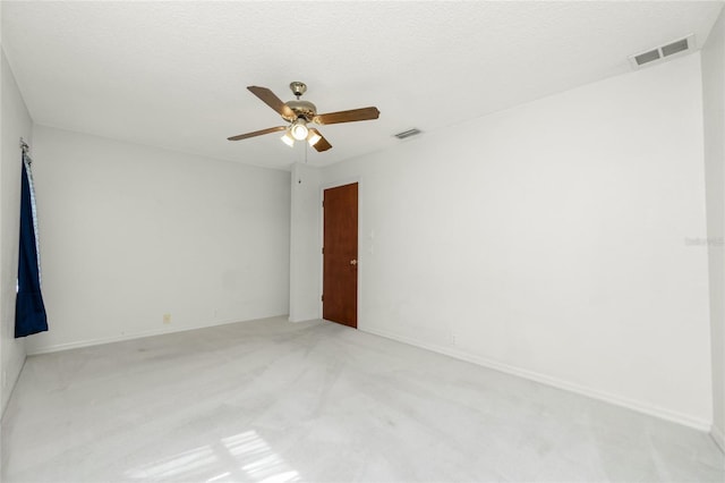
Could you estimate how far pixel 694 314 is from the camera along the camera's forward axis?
2.24 metres

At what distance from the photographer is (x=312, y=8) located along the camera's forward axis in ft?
6.08

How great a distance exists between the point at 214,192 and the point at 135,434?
142 inches

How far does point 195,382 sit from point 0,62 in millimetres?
2740

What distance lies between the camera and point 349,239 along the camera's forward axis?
16.3ft

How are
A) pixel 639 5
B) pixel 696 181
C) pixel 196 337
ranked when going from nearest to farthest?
1. pixel 639 5
2. pixel 696 181
3. pixel 196 337

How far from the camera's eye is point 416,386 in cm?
285

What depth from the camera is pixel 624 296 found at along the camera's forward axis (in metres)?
2.51

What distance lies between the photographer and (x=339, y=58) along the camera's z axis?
2328 millimetres

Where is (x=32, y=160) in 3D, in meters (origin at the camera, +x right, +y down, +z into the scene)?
(-3.66, -0.90, 3.62)

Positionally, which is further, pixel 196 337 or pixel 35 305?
pixel 196 337

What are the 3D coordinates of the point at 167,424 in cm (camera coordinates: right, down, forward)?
(-133, 124, 221)

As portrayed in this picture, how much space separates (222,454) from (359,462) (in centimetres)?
81

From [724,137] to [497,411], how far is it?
2231 millimetres

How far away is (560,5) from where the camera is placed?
1.85m

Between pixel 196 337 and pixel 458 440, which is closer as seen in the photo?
pixel 458 440

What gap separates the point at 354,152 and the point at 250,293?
2.81 metres

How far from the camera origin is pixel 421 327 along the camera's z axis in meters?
3.95

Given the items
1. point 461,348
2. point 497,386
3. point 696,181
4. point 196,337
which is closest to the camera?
point 696,181

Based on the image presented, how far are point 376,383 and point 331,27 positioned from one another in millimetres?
2736

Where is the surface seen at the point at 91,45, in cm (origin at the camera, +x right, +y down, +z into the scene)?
(-184, -132, 221)

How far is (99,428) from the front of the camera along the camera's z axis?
2.16 meters

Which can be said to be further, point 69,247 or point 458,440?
point 69,247
